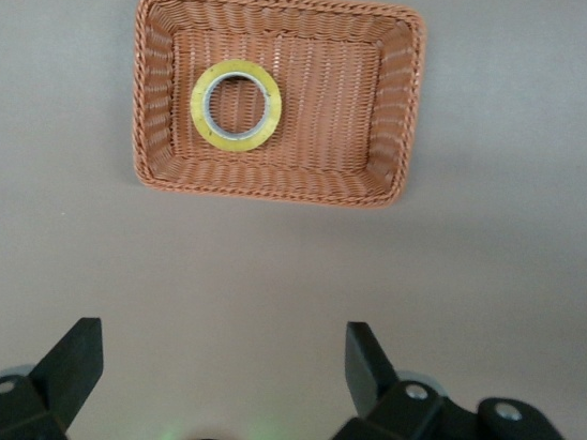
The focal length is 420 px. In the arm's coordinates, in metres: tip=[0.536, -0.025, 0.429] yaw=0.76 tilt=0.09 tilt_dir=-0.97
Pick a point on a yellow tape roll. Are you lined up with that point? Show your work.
Yellow tape roll: at (251, 139)
Going straight down, the gripper lands at: (247, 184)
Error right in the image ≈ 0.006 m
Error up in the image ≈ 0.057 m
Image right, in the arm's axes = (cos(yaw), sin(yaw)) = (cos(0.76), sin(0.76)) = (0.725, 0.689)
Image up, in the arm's axes = (-sin(yaw), cos(yaw)) = (-0.689, 0.725)
Move = error right * image right + error up * image up = 0.006 * (0.725, 0.689) + 0.057 * (-0.689, 0.725) = (-0.035, 0.045) m
Target = tip + move = (0.536, -0.025) + (-0.035, 0.045) = (0.501, 0.020) m
Distance to move = sqrt((-0.035)^2 + 0.045^2) = 0.057 m
Lined up (within 0.02 m)? 0.057 >= 0.02, so no
